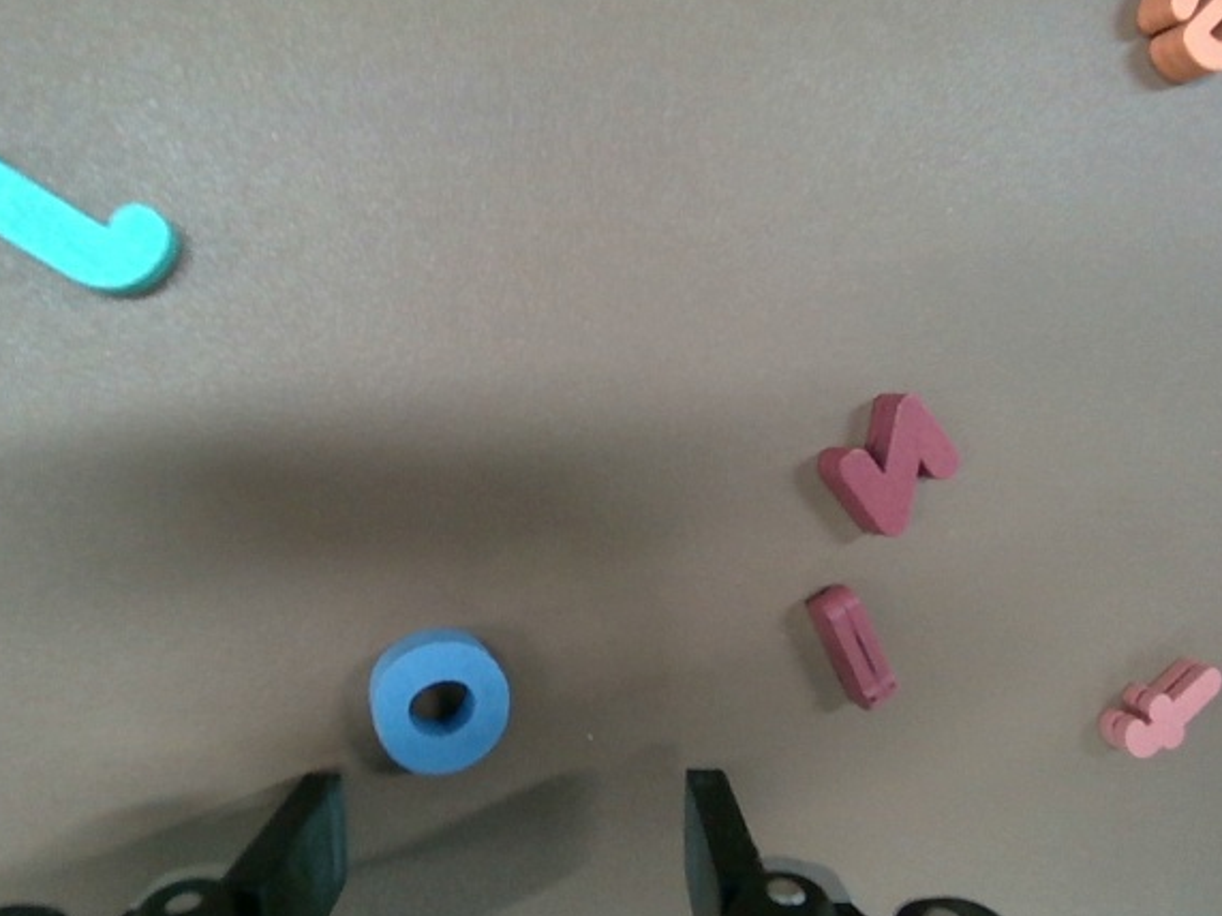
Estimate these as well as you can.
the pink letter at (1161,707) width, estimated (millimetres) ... 17
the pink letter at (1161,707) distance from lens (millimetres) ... 206
